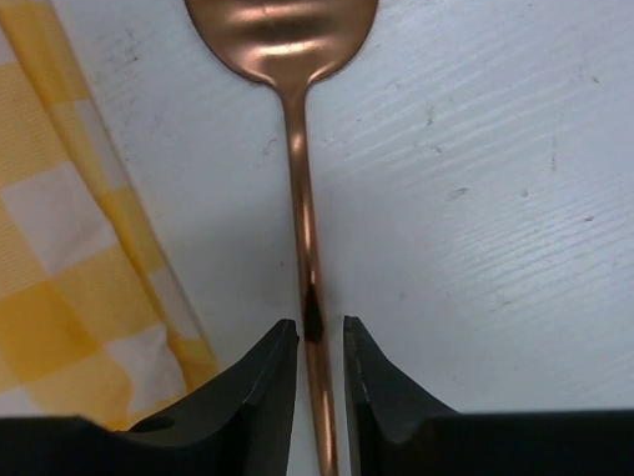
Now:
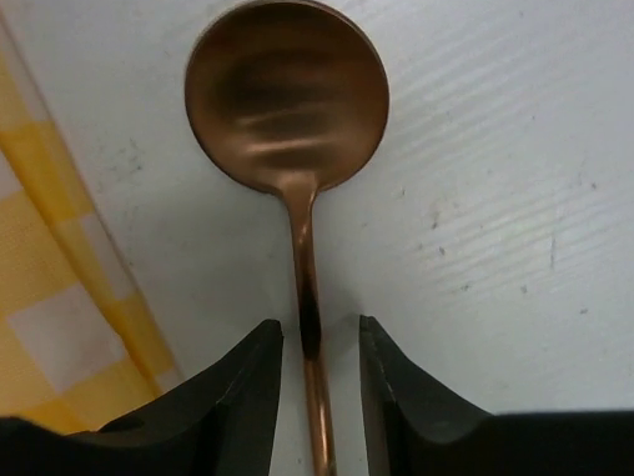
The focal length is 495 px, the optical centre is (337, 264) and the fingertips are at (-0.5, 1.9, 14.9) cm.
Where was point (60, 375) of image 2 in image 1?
[50, 256]
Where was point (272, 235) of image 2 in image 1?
[267, 131]
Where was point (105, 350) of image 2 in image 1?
[96, 236]
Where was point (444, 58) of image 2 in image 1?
out of view
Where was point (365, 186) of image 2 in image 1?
[358, 76]
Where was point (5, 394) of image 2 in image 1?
out of view
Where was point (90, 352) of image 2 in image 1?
[81, 236]
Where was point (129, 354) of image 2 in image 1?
[120, 243]
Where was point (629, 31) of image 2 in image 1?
out of view
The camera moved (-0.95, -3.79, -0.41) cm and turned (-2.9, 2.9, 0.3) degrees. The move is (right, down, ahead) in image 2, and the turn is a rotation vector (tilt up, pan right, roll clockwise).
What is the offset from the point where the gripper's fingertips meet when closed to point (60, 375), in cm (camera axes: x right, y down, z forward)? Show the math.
Same point in image 1: (50, 256)
Lens distortion: small
With the camera's turn undone = (50, 256) rotated by (2.9, -2.9, -0.3) degrees = (15, 232)
Parallax in y = 232 - 375 = -143 px
Pixels from centre = 232 - 264 = -32 px
Depth = (focal length * move down - pixels from centre * move ahead) / parallax = (495 * (-3.79) - (-32) * (-0.41)) / (-143) = (-1876.05 - 13.12) / (-143) = -1889.17 / (-143) = 13.2 cm
Right of the camera = (x - centre x) * depth / focal length = (60 - 337) * 13.2 / 495 = -7.4 cm
Down from the camera = (y - centre y) * depth / focal length = (375 - 264) * 13.2 / 495 = 3.0 cm
Offset = (right, down, depth) - fingertips = (-7.4, 3.0, 13.2) - (-0.5, 1.9, 14.9) = (-6.9, 1.1, -1.7) cm
Between the fingers? no
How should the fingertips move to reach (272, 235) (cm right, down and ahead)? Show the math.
Same point in image 1: (267, 131)
Lens distortion: small
With the camera's turn undone = (267, 131) rotated by (2.9, -2.9, -0.3) degrees = (239, 103)
Parallax in y = 103 - 235 = -132 px
Pixels from centre = 103 - 264 = -161 px
Depth = (focal length * move down - pixels from centre * move ahead) / parallax = (495 * (-3.79) - (-161) * (-0.41)) / (-132) = (-1876.05 - 66.01) / (-132) = -1942.06 / (-132) = 14.7 cm
Right of the camera = (x - centre x) * depth / focal length = (272 - 337) * 14.7 / 495 = -1.9 cm
Down from the camera = (y - centre y) * depth / focal length = (235 - 264) * 14.7 / 495 = -0.9 cm
Offset = (right, down, depth) - fingertips = (-1.9, -0.9, 14.7) - (-0.5, 1.9, 14.9) = (-1.4, -2.8, -0.2) cm
Between the fingers? no
